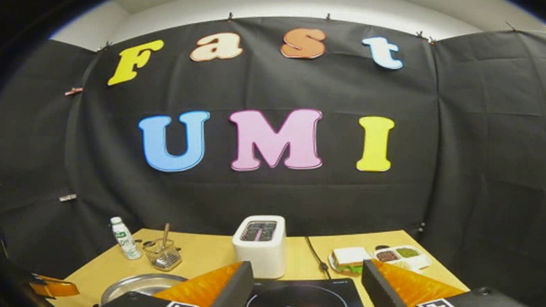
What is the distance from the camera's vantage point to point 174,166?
842mm

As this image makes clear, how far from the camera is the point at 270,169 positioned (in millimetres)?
810

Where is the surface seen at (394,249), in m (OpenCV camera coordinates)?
(0.379, 0.331, 0.513)

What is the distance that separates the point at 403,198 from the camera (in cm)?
77.4

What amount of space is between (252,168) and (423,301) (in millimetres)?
778

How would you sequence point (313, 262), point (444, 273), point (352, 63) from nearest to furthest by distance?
point (444, 273) → point (313, 262) → point (352, 63)

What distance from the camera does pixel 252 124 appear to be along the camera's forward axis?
0.802m

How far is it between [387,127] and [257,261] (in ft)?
2.407

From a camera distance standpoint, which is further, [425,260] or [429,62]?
[429,62]

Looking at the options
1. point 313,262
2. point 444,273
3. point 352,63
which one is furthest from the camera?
point 352,63

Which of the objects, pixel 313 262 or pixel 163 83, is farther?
pixel 163 83

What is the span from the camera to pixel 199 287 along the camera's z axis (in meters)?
0.088

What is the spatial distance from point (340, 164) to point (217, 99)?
1.903 ft

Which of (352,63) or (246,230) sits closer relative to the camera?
(246,230)

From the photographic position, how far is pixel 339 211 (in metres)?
0.798

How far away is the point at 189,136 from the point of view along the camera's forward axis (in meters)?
0.828

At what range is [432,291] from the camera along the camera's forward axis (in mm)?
57

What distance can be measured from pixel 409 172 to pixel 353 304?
2.275ft

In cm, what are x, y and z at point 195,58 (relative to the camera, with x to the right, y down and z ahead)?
(-37.3, -51.6, 80.9)

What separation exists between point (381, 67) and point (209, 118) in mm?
760

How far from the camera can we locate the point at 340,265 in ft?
1.499

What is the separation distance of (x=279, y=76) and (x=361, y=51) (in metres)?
0.381

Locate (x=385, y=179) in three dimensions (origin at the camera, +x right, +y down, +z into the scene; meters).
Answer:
(0.463, 0.110, 0.777)
